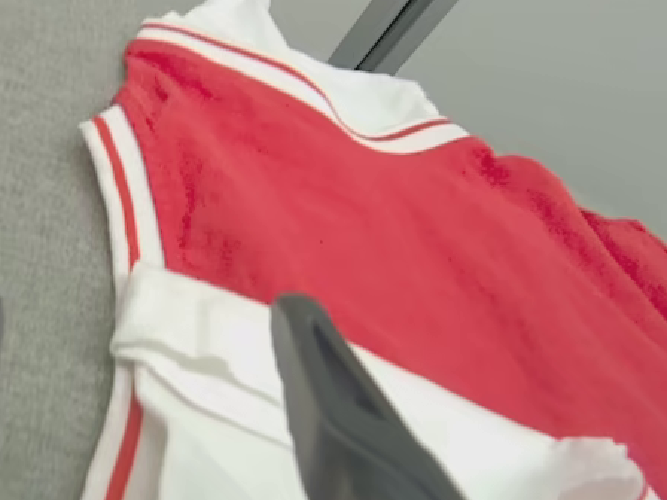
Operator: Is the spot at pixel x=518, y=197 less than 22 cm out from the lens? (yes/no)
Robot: No.
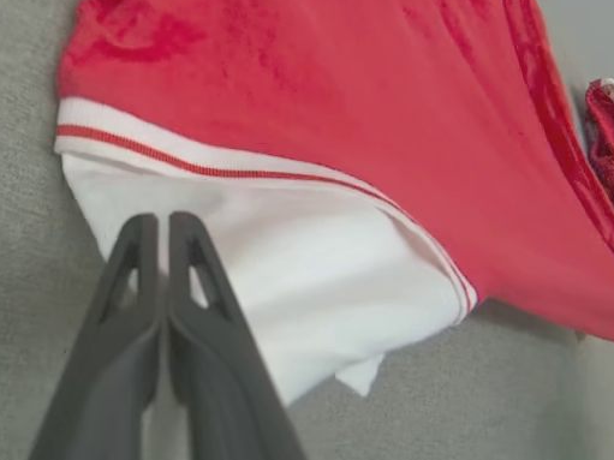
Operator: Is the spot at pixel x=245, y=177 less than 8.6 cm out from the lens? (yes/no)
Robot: No.
